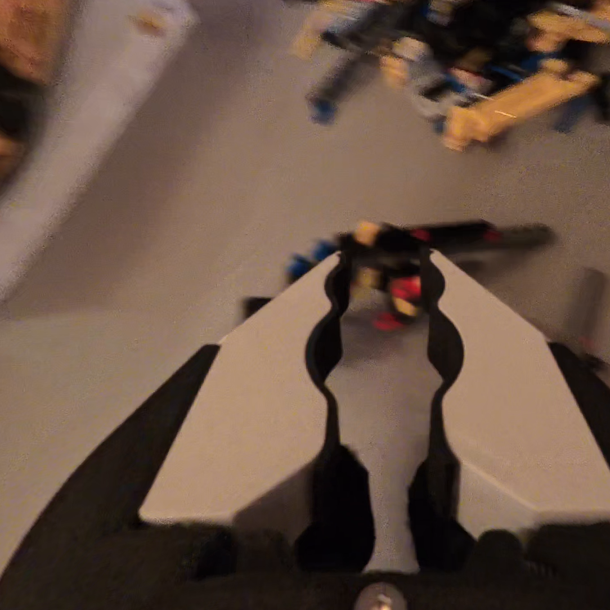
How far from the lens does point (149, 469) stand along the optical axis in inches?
2.97

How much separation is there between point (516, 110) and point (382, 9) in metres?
0.12

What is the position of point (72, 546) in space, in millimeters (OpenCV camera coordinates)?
(-29, 31, 67)

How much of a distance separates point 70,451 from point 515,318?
0.22 meters

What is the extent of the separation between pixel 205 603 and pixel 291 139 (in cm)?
27.0

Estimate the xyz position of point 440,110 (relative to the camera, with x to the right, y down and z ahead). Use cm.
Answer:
(8.2, -11.6, 25.4)

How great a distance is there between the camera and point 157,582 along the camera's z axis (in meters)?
0.06

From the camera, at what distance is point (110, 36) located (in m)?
0.33

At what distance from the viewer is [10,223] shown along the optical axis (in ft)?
0.97

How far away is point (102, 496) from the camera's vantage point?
0.239 feet

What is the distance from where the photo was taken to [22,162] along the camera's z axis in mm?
296

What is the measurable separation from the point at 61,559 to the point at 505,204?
22.3 cm

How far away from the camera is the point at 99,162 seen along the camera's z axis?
1.085 ft

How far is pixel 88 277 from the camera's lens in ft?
0.95

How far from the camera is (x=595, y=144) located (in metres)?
0.22

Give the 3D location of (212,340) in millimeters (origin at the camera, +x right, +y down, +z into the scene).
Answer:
(-43, 17, 243)
